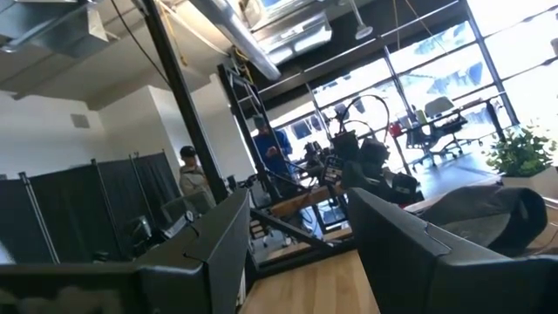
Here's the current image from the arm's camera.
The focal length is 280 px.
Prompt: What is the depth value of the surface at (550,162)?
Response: 0.532 metres.

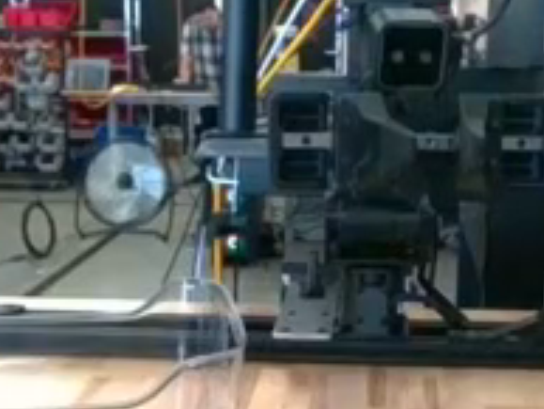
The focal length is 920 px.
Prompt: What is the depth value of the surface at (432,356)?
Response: 0.719 metres.

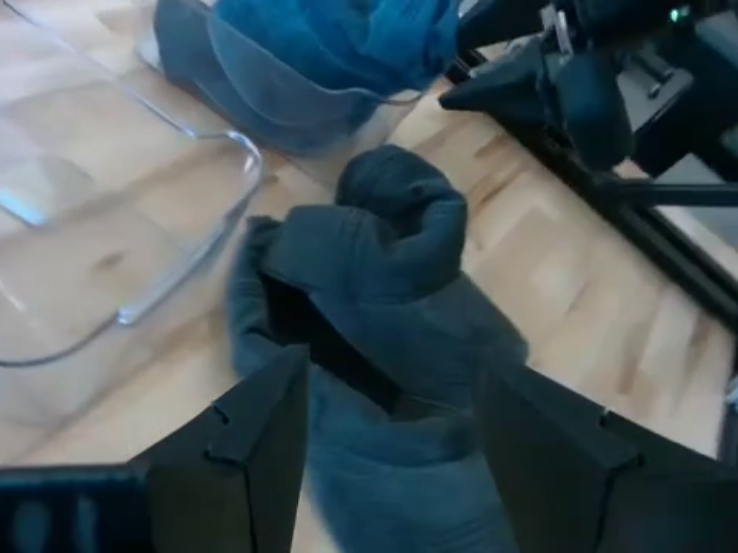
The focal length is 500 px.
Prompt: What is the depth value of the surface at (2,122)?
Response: 0.343 metres.

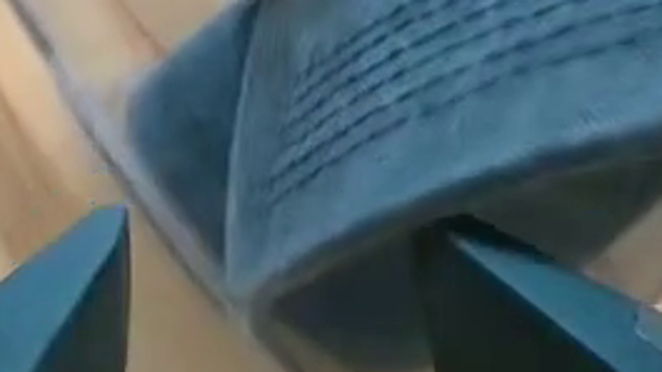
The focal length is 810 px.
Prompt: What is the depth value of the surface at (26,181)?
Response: 0.261 metres.

